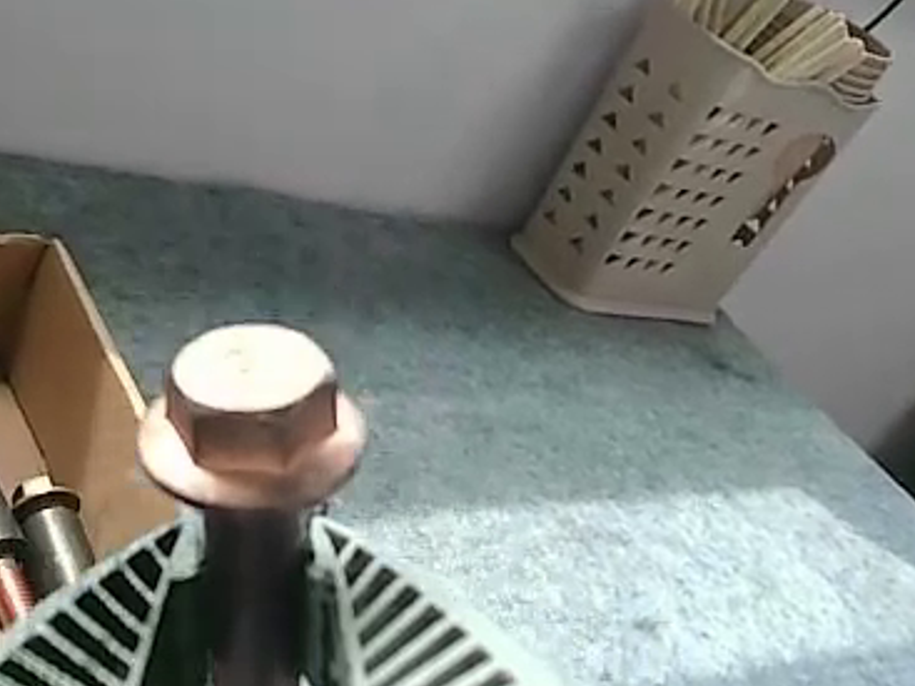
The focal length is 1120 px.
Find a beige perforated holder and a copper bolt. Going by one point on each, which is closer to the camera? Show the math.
Beige perforated holder: pixel (701, 145), depth ≈ 53.8 cm
Copper bolt: pixel (253, 427), depth ≈ 10.5 cm
Depths: 10.5 < 53.8
Closer: copper bolt
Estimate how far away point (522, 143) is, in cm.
61.3
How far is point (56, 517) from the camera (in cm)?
31.3
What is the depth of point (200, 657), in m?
0.122
